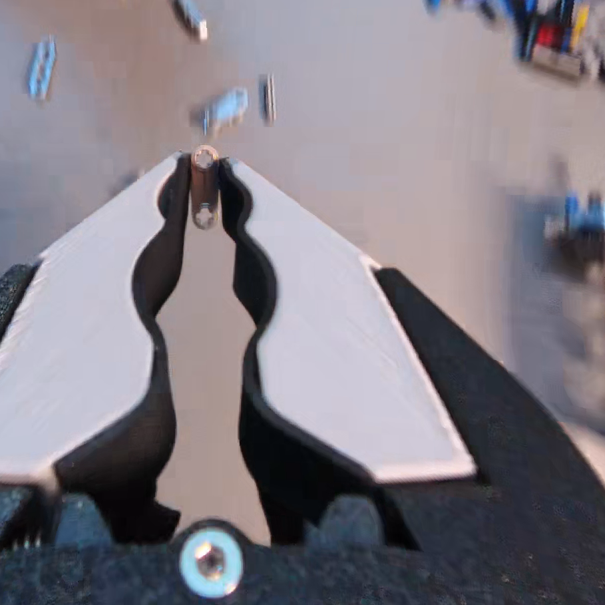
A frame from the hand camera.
Q: How long would a straight line from pixel x=278, y=199 to pixel x=557, y=122 be, in cm? No need to be exact.
A: ~21 centimeters
Q: Compute the norm of the vector from pixel x=600, y=461 to pixel x=310, y=399. Report lengths in cm. No need to be exact.
A: ~18 centimeters
Q: how far away is pixel x=285, y=347 from pixel x=59, y=200
Report lengths in cm. No need to be exact.
A: ~17 centimeters
Q: So how far away from us is pixel x=557, y=122 in this picture, in cm? No need to be exact.
A: ~27 centimeters
